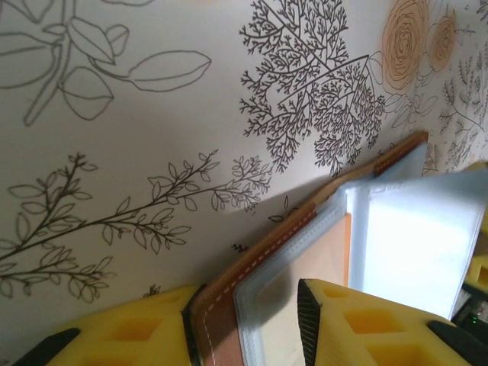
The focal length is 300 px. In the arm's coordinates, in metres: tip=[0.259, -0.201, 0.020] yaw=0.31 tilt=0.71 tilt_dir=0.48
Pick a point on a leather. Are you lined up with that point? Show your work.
Leather: at (212, 312)
Going straight down, the gripper lands at: (252, 292)
Gap right in the image ≈ -0.015 m
Gap up in the image ≈ 0.002 m
Image right, in the arm's axes = (cos(yaw), sin(yaw)) = (cos(0.31), sin(0.31)) = (0.952, 0.305)
Image up, in the arm's axes = (-sin(yaw), cos(yaw)) = (-0.305, 0.952)
Move = gap right × image right + gap up × image up = -0.015 × (0.952, 0.305) + 0.002 × (-0.305, 0.952) = (-0.015, -0.003) m
New position = tip + move = (0.259, -0.201) + (-0.015, -0.003) = (0.244, -0.204) m
Length of the move = √((-0.015)² + (-0.003)²) = 0.015 m
Lined up (within 0.02 m)? 0.015 < 0.02, so yes
